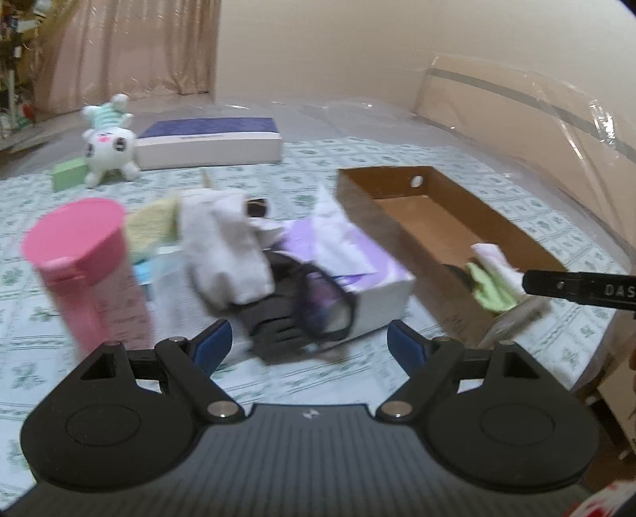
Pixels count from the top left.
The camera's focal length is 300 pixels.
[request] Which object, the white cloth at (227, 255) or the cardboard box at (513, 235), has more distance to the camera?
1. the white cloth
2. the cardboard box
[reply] 2.
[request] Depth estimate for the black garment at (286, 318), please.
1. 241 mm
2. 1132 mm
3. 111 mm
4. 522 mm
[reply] 1.
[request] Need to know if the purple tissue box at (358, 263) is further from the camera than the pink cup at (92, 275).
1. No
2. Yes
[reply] 2.
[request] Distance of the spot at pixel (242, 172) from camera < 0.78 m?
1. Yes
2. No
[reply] 1.
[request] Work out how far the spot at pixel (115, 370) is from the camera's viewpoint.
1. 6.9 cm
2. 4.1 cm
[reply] 1.
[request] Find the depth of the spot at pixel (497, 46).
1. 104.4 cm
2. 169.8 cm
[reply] 1.
